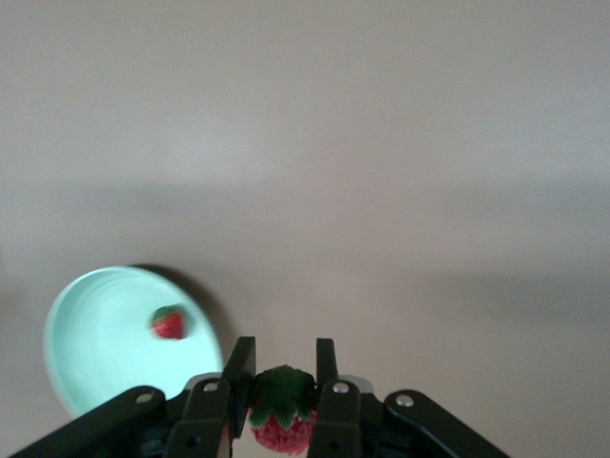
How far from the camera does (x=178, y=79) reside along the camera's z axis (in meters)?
0.34

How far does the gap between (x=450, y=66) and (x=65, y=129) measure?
0.37 m

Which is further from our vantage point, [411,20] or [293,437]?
[411,20]

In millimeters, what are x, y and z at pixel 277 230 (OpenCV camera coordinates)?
(-28, -2, 346)

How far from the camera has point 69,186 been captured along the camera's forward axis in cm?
38.4

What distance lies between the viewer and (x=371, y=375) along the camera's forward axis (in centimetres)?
35.0

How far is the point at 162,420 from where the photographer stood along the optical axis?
107mm

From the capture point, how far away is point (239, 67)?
329 mm

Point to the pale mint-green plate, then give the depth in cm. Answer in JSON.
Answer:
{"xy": [95, 354], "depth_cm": 40.5}

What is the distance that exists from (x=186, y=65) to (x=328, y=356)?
1.004ft

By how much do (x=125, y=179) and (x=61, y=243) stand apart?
0.360 feet

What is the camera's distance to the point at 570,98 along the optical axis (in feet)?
0.93

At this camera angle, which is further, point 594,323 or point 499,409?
point 499,409

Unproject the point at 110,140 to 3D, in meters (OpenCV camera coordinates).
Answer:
(-0.197, -0.092, 0.366)

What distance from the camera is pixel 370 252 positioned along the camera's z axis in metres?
0.33

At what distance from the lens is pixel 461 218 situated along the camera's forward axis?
0.31 m

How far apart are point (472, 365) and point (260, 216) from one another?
23.5cm

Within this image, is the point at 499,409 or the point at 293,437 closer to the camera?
the point at 293,437
